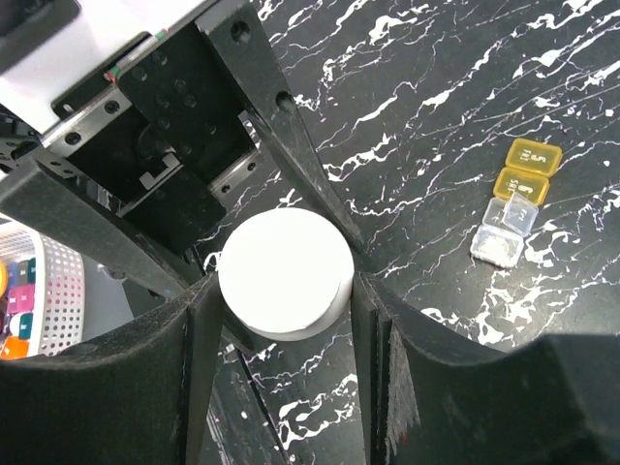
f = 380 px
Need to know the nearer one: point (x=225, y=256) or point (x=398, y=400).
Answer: The closer one is point (x=398, y=400).
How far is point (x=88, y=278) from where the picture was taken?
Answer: Close to 57.1 centimeters.
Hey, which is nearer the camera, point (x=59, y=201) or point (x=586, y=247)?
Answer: Point (x=59, y=201) is the nearer one.
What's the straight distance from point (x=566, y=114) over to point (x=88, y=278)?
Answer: Roughly 64.1 centimeters.
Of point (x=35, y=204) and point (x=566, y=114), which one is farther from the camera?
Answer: point (x=566, y=114)
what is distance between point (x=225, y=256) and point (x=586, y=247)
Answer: It comes to 34.0 centimeters.
